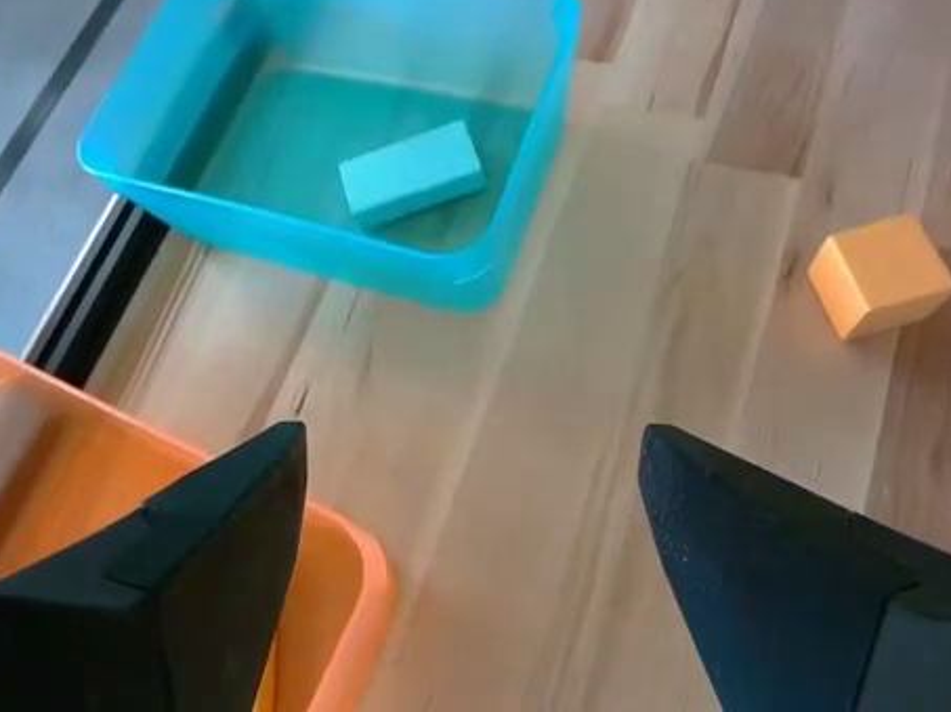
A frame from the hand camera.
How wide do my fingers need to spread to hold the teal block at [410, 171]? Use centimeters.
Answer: 3.3 cm
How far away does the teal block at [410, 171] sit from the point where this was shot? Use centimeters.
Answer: 30.2 cm
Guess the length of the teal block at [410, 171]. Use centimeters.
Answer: 6.1 cm
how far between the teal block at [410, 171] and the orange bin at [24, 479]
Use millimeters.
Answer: 220 mm
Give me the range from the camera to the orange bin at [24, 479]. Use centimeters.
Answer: 30.1 cm
